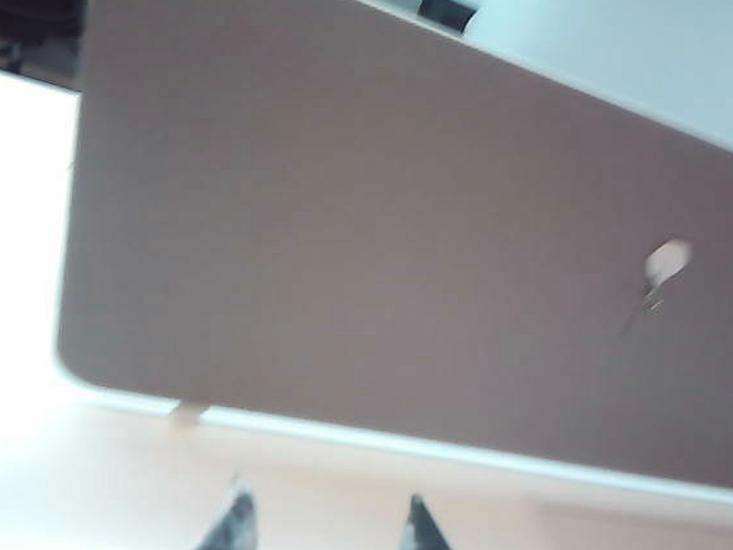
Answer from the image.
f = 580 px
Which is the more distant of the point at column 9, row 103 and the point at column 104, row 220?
The point at column 9, row 103
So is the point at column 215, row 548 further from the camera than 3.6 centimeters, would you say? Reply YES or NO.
YES
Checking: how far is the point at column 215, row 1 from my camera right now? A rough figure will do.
31 centimeters
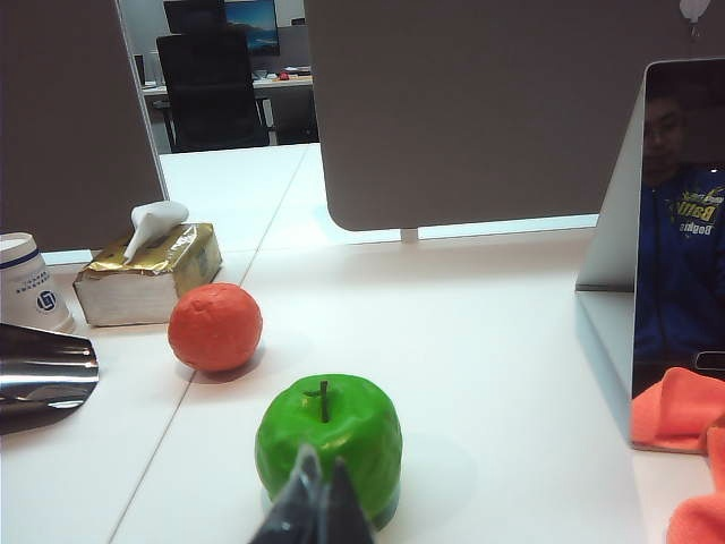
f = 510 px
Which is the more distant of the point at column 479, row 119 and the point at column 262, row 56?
The point at column 262, row 56
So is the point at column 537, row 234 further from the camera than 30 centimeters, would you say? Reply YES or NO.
YES
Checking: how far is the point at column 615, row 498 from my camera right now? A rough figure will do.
29 centimeters
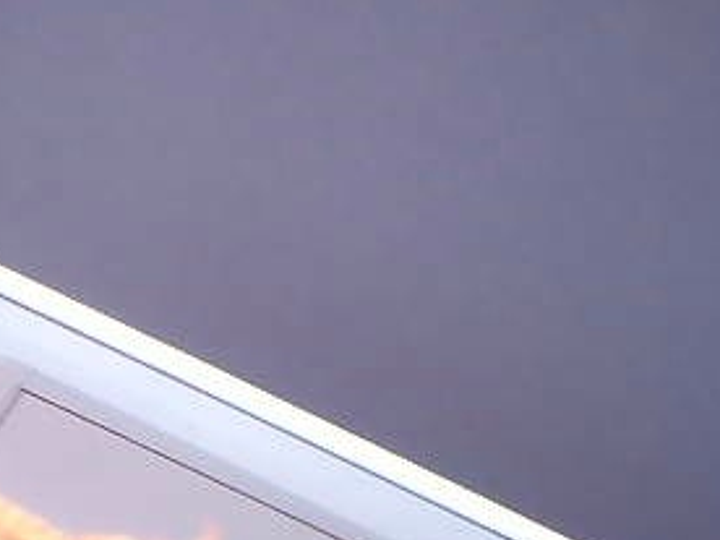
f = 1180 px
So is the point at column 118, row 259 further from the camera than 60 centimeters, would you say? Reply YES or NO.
NO
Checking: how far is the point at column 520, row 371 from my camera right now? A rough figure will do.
47 centimeters
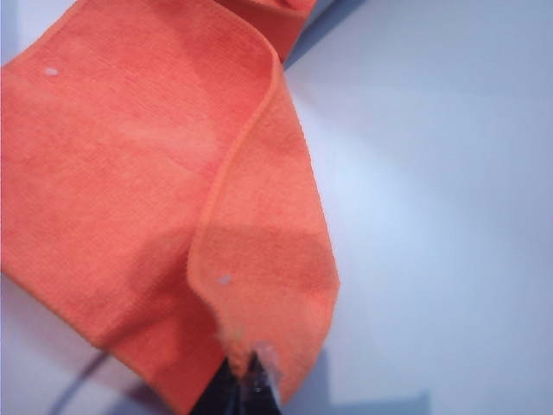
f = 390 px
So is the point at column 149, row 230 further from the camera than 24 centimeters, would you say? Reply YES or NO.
NO
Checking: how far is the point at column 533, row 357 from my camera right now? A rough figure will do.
23 centimeters
